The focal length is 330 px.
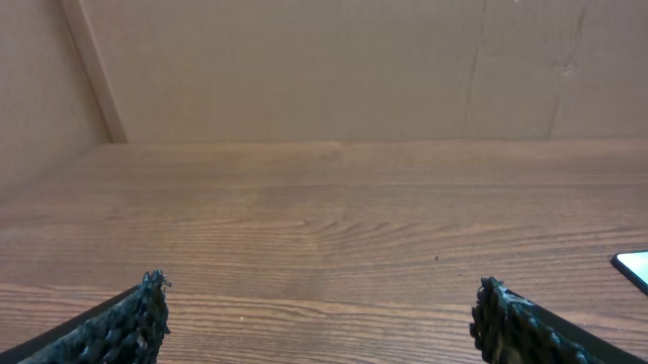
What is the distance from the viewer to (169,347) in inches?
10.56

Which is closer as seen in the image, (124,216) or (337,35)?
(124,216)

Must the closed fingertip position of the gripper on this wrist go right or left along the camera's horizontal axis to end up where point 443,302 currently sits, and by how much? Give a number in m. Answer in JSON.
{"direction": "right", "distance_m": 0.107}

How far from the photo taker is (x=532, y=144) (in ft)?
1.847

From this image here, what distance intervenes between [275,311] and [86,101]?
0.631m

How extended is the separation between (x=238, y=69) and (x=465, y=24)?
0.381 m

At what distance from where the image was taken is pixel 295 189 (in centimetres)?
47.7

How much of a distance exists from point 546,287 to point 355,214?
208 mm

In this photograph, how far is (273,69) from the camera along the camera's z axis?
574mm

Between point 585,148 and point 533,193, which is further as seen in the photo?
point 585,148

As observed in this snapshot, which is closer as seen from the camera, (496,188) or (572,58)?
(496,188)

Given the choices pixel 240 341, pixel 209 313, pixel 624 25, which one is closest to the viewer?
pixel 240 341

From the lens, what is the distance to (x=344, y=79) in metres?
0.568

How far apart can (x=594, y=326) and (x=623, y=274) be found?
0.266 feet

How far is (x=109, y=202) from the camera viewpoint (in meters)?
0.475

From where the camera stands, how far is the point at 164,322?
0.096 m

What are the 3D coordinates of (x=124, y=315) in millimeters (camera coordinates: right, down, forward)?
(-47, 31, 76)

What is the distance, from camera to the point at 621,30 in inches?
19.30

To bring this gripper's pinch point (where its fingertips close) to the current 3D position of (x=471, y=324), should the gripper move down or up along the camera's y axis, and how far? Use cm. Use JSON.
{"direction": "down", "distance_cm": 8.3}

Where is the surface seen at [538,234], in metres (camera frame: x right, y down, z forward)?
(0.236, 0.057, 0.361)

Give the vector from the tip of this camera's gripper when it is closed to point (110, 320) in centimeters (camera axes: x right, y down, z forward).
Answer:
(-4.6, -0.3, -2.4)

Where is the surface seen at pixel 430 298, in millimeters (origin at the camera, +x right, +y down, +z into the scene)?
(95, 105, 295)

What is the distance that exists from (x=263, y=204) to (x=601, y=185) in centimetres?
45.6

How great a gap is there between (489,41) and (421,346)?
1.555ft

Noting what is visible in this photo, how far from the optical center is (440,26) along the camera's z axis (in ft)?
1.682

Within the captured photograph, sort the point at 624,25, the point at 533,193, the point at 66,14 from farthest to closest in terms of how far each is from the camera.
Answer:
the point at 66,14 > the point at 624,25 > the point at 533,193

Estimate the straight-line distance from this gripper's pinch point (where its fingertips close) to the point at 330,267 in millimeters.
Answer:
247
